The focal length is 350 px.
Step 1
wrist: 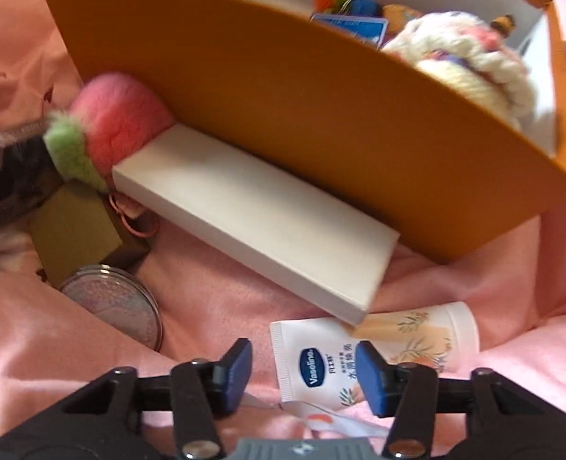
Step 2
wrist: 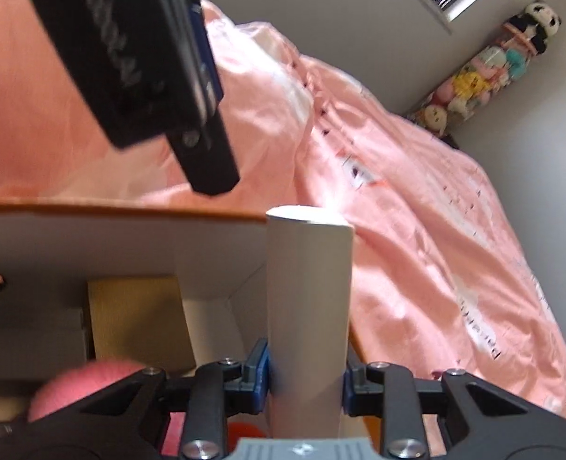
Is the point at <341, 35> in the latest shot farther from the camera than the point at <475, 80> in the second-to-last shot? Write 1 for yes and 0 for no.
1
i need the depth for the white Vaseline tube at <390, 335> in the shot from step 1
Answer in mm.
172mm
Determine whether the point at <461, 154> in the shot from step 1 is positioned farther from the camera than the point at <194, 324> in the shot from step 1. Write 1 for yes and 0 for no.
0
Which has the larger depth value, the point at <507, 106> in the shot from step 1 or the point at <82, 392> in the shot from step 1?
The point at <507, 106> in the shot from step 1
